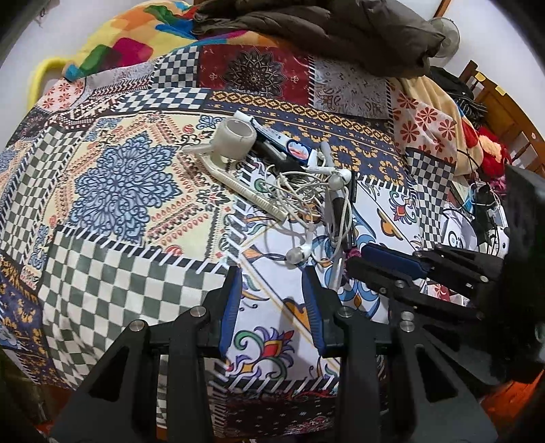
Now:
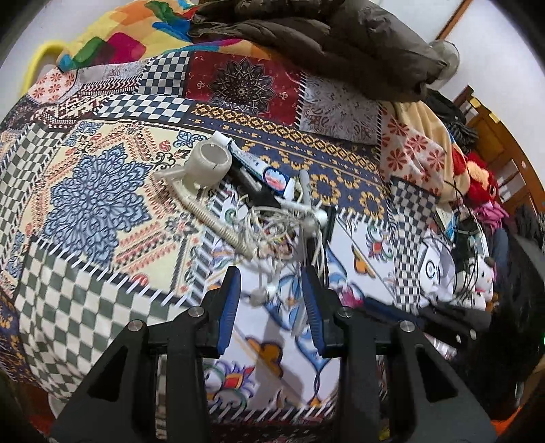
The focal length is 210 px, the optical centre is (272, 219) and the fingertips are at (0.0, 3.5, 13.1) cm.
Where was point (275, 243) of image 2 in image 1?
[304, 207]
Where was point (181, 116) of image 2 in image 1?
[200, 102]
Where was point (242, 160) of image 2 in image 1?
[265, 134]
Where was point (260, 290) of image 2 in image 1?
[295, 251]
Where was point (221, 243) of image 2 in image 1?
[252, 210]
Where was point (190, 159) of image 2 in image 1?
[216, 136]
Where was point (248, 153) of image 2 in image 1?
[269, 128]
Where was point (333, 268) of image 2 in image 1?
[361, 229]
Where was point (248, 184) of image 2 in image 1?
[273, 155]
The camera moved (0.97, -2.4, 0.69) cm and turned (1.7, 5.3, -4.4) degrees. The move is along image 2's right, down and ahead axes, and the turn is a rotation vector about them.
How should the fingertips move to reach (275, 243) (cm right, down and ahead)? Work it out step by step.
Same point in image 1: (304, 207)
Lens distortion: small
With the camera's turn undone = (304, 207) rotated by (-1.7, -5.3, 4.4) degrees = (285, 215)
Disparity in y = 215 - 243 = -28 px
Pixels from centre = 215 - 219 = -4 px
Depth = (focal length * move down - pixels from centre * move ahead) / disparity = (210 * (-2.4) - (-4) * 0.69) / (-28) = (-504 - (-2.76)) / (-28) = -501.24 / (-28) = 17.9 cm
Right of the camera = (x - centre x) * depth / focal length = (275 - 272) * 17.9 / 210 = 0.3 cm
Down from the camera = (y - centre y) * depth / focal length = (243 - 219) * 17.9 / 210 = 2.0 cm
From the fingertips = (right, down, depth) - fingertips = (0.3, 2.0, 17.9) - (0.0, 3.5, 13.1) = (0.3, -1.5, 4.8) cm
Would the fingertips close on that exact spot? no
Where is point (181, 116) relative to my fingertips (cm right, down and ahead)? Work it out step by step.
Same point in image 1: (200, 102)
Lens distortion: too large to triangulate
Estimated depth ≈ 21.7 cm
Right of the camera ≈ -11.2 cm
Down from the camera ≈ -12.7 cm
From the fingertips = (right, down, depth) - fingertips = (-11.2, -12.7, 21.7) - (0.0, 3.5, 13.1) = (-11.2, -16.2, 8.6) cm
Would the fingertips close on that exact spot? no
